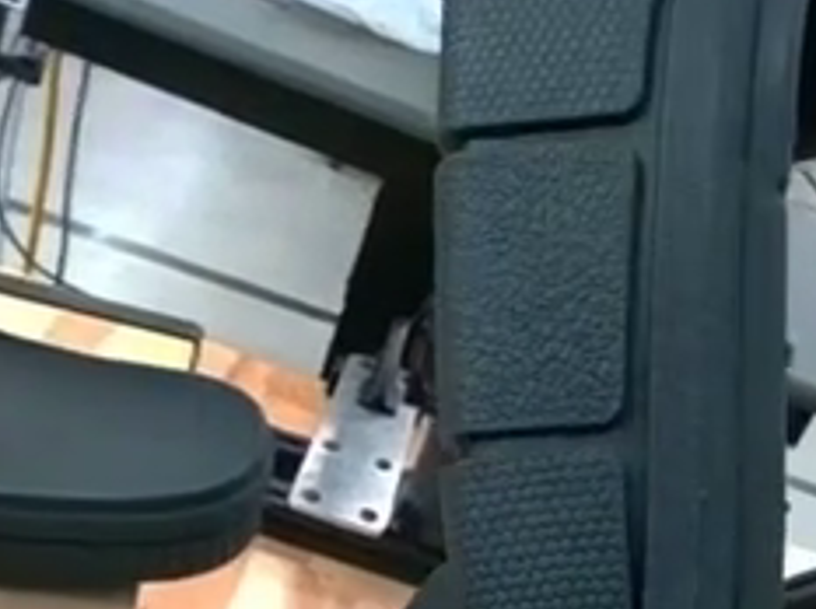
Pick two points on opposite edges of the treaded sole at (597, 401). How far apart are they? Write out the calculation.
Actual size ≈ 2.6 cm
Edges: (443, 392), (782, 413)
Apparent size = √((782 − 443)² + (413 − 392)²) = 340 px
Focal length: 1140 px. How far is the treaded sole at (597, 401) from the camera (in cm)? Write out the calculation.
Depth = focal length × actual size / apparent size = 1140 × 2.6 / 340 = 8.7 cm
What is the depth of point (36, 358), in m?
0.300
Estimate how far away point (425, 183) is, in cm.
85.2
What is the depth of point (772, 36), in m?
0.085
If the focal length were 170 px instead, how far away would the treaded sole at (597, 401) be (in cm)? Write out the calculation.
Depth = focal length × actual size / apparent size = 170 × 2.6 / 340 = 1.3 cm
